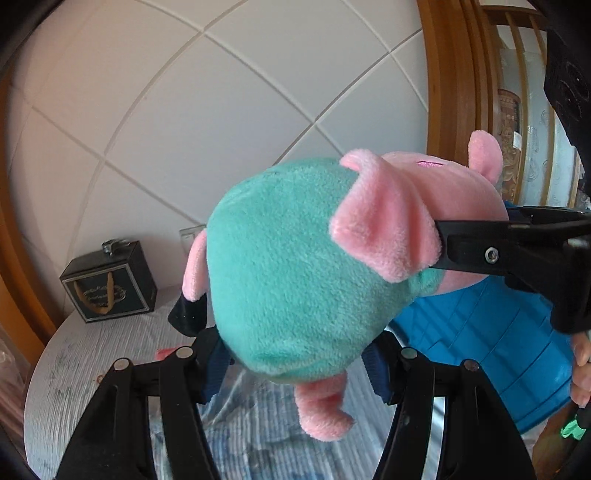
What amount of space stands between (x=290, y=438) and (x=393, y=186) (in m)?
0.400

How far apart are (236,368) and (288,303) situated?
0.421m

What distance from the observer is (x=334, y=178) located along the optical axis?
76 mm

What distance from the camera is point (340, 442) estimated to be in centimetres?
26.9

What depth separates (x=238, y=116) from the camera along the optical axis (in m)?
0.499

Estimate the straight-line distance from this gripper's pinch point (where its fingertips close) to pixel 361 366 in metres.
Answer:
0.367

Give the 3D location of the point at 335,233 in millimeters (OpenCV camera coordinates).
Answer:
(13, -5, 68)

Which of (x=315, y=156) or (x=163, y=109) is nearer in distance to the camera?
(x=163, y=109)

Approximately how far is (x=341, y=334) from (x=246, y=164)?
57.5 cm

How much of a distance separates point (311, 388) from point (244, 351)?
32mm

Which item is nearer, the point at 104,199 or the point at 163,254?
the point at 104,199

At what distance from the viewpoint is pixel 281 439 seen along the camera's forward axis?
0.281 metres

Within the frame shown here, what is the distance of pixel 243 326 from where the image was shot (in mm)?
77

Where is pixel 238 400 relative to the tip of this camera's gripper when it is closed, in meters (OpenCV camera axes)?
(-0.102, 0.245, 0.216)

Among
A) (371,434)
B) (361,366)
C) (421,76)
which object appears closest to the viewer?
(371,434)

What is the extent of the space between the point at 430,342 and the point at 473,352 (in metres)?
0.091

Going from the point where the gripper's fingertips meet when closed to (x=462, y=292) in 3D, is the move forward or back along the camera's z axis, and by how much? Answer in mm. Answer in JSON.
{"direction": "forward", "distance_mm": 99}

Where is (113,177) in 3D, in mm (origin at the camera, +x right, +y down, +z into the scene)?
(-478, -191, 438)

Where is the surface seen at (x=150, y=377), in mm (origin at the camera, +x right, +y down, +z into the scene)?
(-52, 46, 60)

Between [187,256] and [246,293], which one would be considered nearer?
[246,293]

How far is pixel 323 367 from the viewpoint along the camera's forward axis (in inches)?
2.89

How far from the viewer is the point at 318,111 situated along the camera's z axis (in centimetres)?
55.8

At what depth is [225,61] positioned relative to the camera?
0.412 meters

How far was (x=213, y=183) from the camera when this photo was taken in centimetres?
55.9

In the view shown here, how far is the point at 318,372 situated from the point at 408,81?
3.054 ft

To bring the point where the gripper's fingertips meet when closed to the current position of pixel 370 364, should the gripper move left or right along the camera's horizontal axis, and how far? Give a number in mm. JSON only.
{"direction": "right", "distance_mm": 33}

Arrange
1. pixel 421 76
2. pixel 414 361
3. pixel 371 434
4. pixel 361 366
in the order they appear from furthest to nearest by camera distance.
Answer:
pixel 421 76 → pixel 361 366 → pixel 371 434 → pixel 414 361
